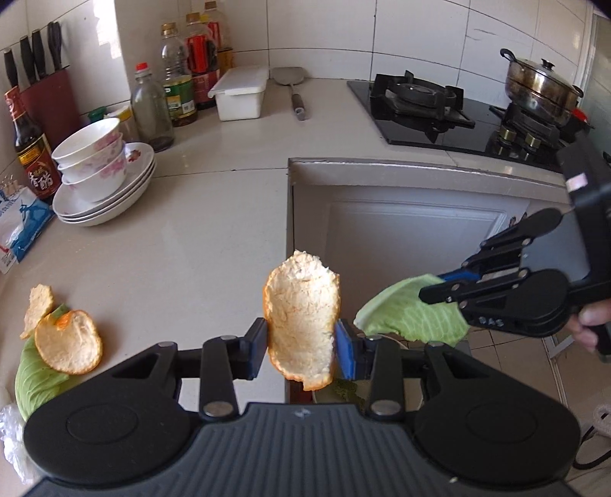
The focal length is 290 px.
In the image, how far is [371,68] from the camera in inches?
30.37

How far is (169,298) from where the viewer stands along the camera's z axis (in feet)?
0.833

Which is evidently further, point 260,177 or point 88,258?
point 260,177

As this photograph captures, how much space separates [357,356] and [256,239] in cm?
22.6

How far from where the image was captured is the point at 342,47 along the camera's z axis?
2.371 feet

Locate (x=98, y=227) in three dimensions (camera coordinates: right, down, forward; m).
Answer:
(-0.290, -0.033, 0.325)

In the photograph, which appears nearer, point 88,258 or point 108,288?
point 108,288

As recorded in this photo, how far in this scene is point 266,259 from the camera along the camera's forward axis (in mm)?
290

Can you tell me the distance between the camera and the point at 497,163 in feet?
1.538

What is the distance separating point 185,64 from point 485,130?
71.6 centimetres

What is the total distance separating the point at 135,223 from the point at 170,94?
32.8 cm

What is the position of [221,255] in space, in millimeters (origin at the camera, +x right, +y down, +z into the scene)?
(-89, 7, 293)

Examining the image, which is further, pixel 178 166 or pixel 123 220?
pixel 178 166

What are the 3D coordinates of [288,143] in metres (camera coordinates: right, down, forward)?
(-0.029, -0.179, 0.464)

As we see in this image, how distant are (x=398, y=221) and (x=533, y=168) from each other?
1.210 feet

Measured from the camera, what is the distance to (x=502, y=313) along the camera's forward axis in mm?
137

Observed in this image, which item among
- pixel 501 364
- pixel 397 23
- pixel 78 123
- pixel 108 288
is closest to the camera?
pixel 108 288

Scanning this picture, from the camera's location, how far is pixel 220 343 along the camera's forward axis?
94 mm

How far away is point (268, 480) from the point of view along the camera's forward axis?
3.7cm

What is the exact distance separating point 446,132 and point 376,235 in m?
0.285

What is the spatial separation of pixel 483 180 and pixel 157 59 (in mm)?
703

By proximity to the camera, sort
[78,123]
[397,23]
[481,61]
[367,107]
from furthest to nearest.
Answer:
[481,61] → [397,23] → [367,107] → [78,123]

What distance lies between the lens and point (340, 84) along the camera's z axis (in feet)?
2.483
